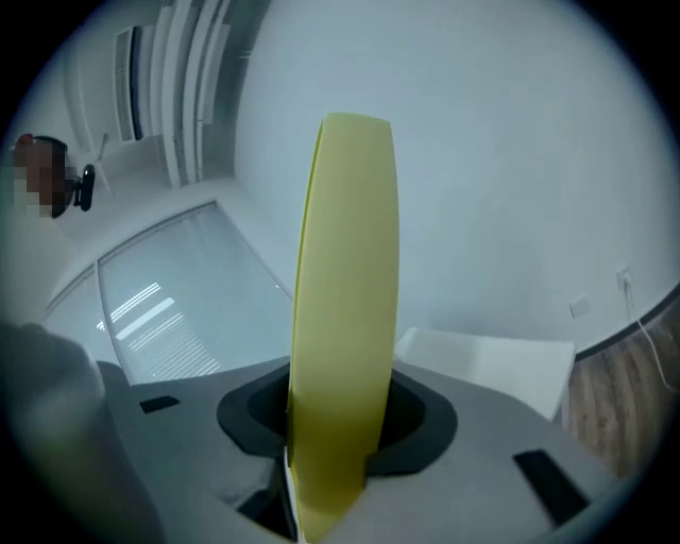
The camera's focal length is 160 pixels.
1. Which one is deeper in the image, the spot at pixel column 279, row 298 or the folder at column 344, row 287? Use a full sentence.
Out of the folder at column 344, row 287 and the spot at pixel column 279, row 298, the one further from the camera is the spot at pixel column 279, row 298.
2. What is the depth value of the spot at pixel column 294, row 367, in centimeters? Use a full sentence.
Seen from the camera, the spot at pixel column 294, row 367 lies at a depth of 6.7 cm.
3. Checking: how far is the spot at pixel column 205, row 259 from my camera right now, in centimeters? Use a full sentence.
The spot at pixel column 205, row 259 appears at a camera distance of 92.3 cm.
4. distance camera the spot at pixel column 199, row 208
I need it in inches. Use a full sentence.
The spot at pixel column 199, row 208 lies at roughly 43.1 in from the camera.
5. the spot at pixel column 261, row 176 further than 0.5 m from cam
yes
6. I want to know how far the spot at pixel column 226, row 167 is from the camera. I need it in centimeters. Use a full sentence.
The spot at pixel column 226, row 167 sits 146.6 cm from the camera.
